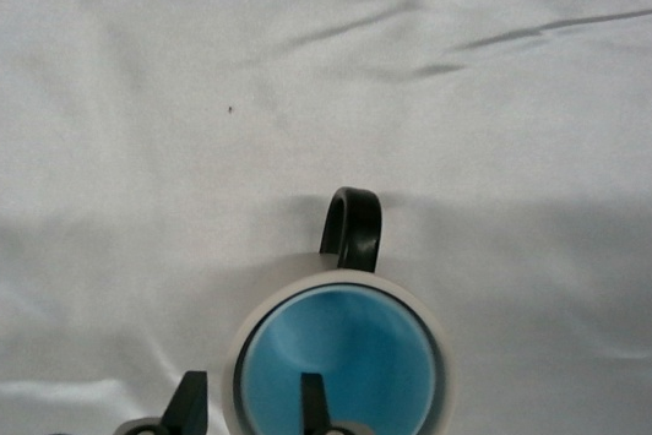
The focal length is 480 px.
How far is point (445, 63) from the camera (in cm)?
25.8
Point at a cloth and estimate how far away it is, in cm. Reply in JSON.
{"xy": [129, 118], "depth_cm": 25.5}
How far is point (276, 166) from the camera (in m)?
0.261
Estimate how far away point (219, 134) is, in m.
0.258
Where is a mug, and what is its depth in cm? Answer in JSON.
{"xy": [344, 325], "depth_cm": 25.4}
